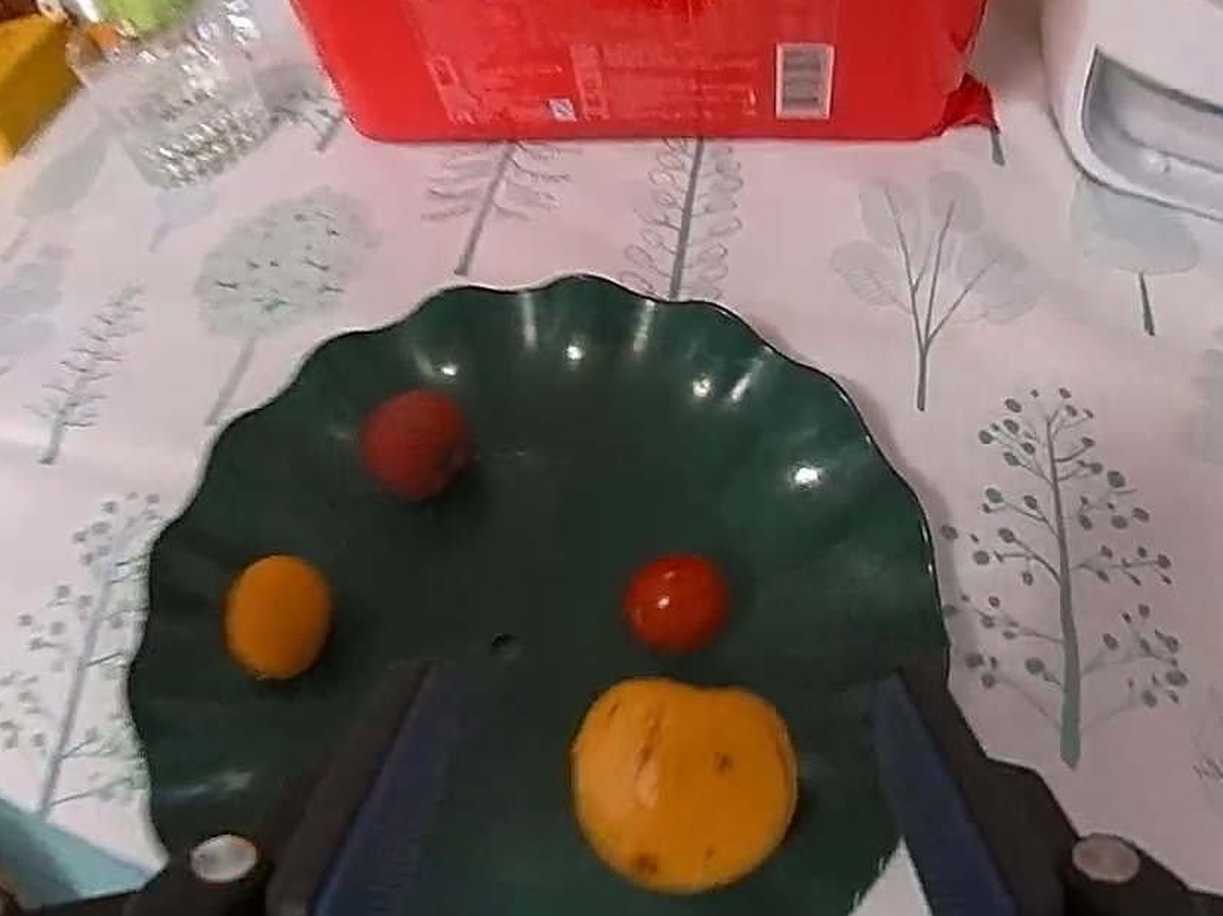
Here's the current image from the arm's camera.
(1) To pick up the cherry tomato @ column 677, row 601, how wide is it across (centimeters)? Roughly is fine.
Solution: 3 centimeters
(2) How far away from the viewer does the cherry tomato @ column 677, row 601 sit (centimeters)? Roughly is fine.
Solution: 24 centimeters
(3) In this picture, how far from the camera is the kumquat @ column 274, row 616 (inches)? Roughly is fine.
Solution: 10 inches
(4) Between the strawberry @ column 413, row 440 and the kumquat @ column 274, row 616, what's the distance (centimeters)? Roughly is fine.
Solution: 7 centimeters
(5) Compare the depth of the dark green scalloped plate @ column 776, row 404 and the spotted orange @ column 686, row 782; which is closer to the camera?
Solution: The spotted orange
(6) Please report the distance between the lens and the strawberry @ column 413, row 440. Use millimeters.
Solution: 270 millimeters
